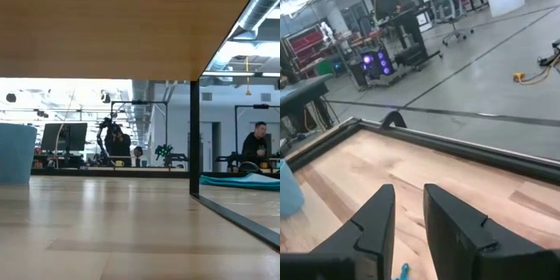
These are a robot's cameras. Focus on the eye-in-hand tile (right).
Prompt: Camera distance of the spot at pixel x=464, y=62 in millimetres? A rough figure will do. Return JSON.
Response: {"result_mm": 4224}

Prompt: Which is closer to the camera if you compare the spot at pixel x=386, y=182 and the spot at pixel x=498, y=231? Return JSON.
Response: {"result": "spot at pixel x=498, y=231"}

Prompt: How big is the depth gap between the spot at pixel x=428, y=85 and the spot at pixel x=394, y=130 in millimetres? A rough figure will do. Return JSON.
Response: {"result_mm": 3225}

Prompt: Can you tell how far the spot at pixel x=429, y=156 is from the camera in millimetres? A rough figure will do. Return JSON.
Response: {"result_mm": 546}

Prompt: Depth to the spot at pixel x=328, y=184, please. [millimetres] A rough figure will do. Return JSON.
Response: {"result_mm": 600}

